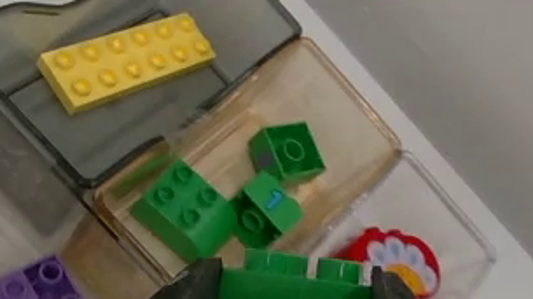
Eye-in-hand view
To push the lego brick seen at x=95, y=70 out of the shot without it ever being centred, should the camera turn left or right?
right
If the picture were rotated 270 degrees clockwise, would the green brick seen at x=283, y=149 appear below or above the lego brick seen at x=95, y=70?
above
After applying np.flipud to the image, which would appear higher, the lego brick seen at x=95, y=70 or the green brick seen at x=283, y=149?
the green brick
